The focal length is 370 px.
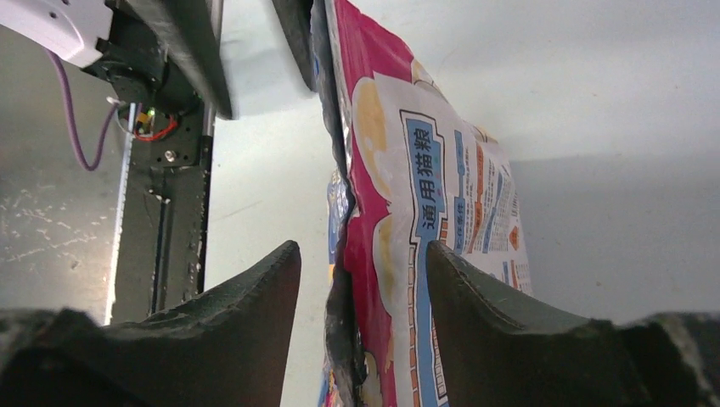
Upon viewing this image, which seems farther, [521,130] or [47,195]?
[47,195]

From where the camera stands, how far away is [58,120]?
1.774 feet

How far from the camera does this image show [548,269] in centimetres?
39.4

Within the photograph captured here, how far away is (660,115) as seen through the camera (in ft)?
1.333

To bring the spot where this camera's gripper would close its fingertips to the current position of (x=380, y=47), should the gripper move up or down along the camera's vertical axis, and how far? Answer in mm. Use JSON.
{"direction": "up", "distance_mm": 92}

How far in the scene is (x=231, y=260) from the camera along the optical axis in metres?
0.456

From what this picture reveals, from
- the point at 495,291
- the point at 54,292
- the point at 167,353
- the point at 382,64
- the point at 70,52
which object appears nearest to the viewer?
the point at 167,353

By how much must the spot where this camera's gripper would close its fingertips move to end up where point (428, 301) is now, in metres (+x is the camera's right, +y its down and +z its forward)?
(0.029, 0.025, 0.009)

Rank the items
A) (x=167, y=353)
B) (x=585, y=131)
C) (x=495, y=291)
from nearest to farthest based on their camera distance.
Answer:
(x=167, y=353), (x=495, y=291), (x=585, y=131)

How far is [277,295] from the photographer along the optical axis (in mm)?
111

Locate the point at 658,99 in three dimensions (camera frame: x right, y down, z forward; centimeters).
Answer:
(33.5, -11.8, 41.0)

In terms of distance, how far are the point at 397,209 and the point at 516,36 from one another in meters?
0.408

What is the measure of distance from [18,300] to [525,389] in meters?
0.666

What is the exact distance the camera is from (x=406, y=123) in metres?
0.169

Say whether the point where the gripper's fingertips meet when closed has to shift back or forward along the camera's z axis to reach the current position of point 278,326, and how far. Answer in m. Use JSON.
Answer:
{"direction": "back", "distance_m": 0.038}

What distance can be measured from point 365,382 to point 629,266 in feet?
1.259

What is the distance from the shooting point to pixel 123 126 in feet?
1.701

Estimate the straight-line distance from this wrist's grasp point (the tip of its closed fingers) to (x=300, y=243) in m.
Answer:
0.308

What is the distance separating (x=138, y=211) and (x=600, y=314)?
56.9 centimetres

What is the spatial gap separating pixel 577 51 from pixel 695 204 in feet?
0.702

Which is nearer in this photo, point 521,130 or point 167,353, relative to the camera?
point 167,353

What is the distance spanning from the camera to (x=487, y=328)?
0.240ft

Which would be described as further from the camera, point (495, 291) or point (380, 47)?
point (380, 47)

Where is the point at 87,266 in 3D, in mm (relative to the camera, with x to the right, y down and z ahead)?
(-368, 84, 484)

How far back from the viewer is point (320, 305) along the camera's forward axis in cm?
42.8

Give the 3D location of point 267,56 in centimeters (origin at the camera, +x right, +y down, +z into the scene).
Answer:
(-13.3, -20.5, 50.5)

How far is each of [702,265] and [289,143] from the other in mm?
478
